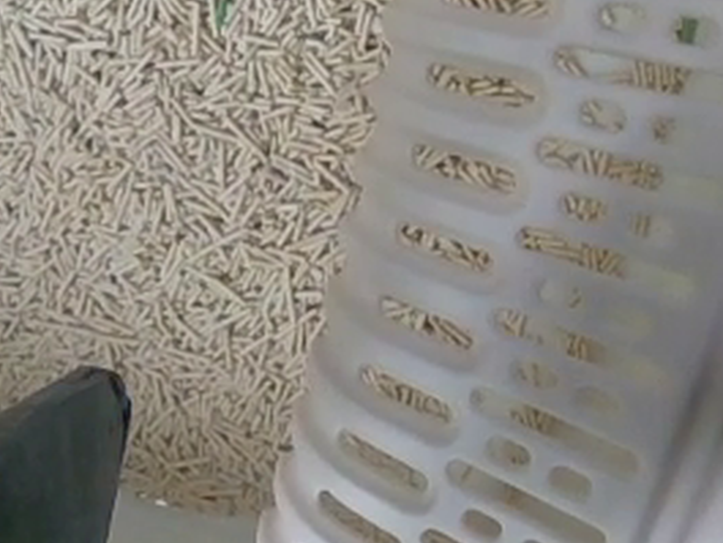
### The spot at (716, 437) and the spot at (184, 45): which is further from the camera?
spot at (184, 45)

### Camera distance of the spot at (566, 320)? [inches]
5.7

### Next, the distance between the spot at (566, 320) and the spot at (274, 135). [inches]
4.2

